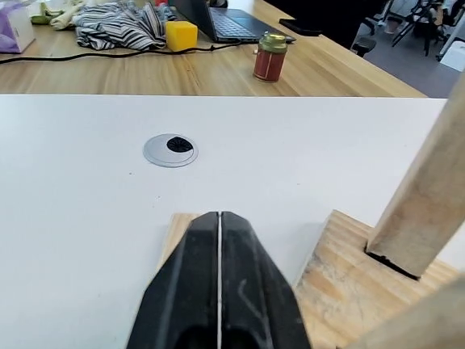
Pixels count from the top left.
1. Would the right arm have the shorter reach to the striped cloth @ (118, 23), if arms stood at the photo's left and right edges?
No
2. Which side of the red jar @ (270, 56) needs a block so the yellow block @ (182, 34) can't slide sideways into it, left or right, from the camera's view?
Left
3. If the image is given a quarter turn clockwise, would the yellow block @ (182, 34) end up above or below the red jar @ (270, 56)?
Above
